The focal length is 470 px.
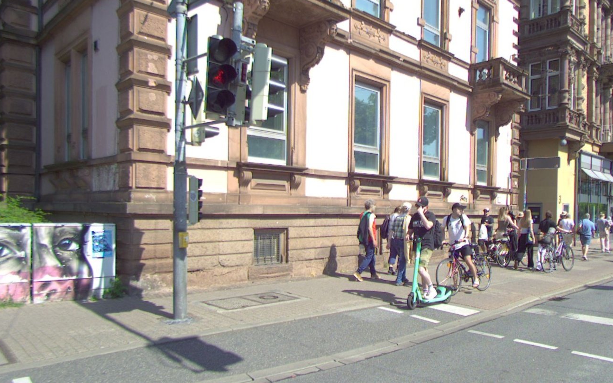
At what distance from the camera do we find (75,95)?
1047cm

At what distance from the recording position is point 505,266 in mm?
13287

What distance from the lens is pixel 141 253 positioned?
7980mm

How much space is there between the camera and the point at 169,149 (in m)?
8.50

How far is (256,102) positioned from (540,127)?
1952cm

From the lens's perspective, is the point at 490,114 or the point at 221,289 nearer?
the point at 221,289

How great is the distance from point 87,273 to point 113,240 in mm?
707

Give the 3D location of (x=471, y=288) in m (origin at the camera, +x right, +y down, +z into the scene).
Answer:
(3.37, 1.91, 9.41)

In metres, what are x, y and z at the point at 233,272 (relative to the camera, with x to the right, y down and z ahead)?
(-1.42, 1.53, 9.22)

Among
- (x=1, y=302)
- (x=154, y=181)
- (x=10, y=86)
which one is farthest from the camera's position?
(x=10, y=86)

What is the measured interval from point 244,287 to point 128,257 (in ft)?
6.99

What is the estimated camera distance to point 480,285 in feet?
30.3

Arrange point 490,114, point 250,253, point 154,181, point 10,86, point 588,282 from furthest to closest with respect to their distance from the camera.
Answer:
point 490,114 → point 10,86 → point 588,282 → point 250,253 → point 154,181

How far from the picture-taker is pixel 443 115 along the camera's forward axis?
14759 millimetres

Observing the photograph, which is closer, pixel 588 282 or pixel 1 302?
pixel 1 302

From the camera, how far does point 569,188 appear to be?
2190 cm

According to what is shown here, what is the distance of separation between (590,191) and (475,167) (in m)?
12.1

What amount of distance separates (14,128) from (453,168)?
40.2 ft

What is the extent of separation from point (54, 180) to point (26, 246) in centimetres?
439

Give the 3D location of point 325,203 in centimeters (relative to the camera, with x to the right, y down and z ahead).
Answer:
(46, 28, 1100)

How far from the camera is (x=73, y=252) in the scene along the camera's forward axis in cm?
746

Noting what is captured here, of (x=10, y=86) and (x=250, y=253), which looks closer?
(x=250, y=253)

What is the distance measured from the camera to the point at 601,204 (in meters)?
25.0
